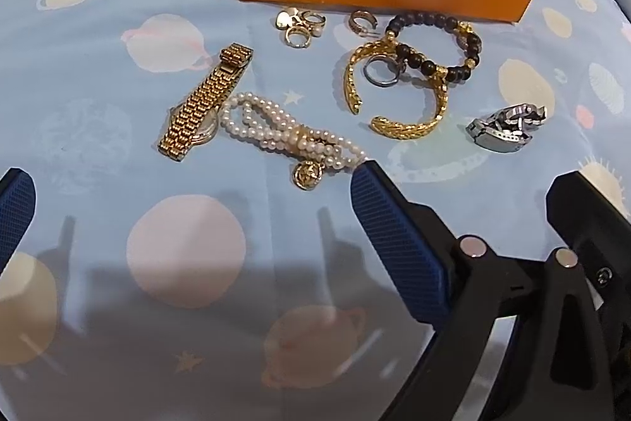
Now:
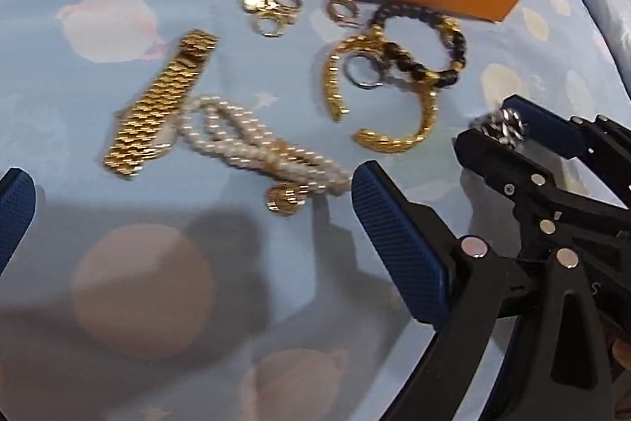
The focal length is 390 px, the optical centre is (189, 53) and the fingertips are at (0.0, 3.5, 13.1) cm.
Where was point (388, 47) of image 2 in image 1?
[400, 49]
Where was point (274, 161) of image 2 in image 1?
[297, 142]
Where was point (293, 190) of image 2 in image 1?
[314, 167]
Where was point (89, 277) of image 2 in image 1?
[141, 238]
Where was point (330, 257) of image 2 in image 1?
[347, 226]
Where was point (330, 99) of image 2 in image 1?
[349, 95]
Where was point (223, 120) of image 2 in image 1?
[257, 113]
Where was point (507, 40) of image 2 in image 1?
[525, 40]
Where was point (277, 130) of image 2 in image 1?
[301, 119]
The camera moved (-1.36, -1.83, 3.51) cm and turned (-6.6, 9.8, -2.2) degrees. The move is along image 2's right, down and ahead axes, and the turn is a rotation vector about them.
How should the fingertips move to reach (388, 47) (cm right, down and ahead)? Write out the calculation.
In image 1: (400, 49)
Lens distortion: too large to triangulate
Depth by eye ≈ 16.9 cm
Right of the camera ≈ 9.5 cm
Down from the camera ≈ -0.3 cm
From the fingertips = (right, down, depth) − fingertips = (9.5, -0.3, 16.9) − (0.0, 3.5, 13.1) = (9.5, -3.8, 3.8) cm
Between the fingers? no
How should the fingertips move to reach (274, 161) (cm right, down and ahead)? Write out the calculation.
In image 1: (297, 142)
Lens distortion: small
Without the rotation = (297, 142) rotated by (6.6, -9.8, 2.2) degrees = (224, 96)
Shift in y = 96 − 161 = -65 px
Pixels from centre = 96 − 53 = 43 px
Depth = (focal length × move down − pixels from centre × move ahead) / shift = (390 × (-1.83) − 43 × 3.51) / (-65) = (-713.7 − 150.93) / (-65) = -864.63 / (-65) = 13.3 cm
Right of the camera ≈ 3.0 cm
Down from the camera ≈ 3.9 cm
From the fingertips = (right, down, depth) − fingertips = (3.0, 3.9, 13.3) − (0.0, 3.5, 13.1) = (3.0, 0.4, 0.2) cm
Between the fingers? maybe
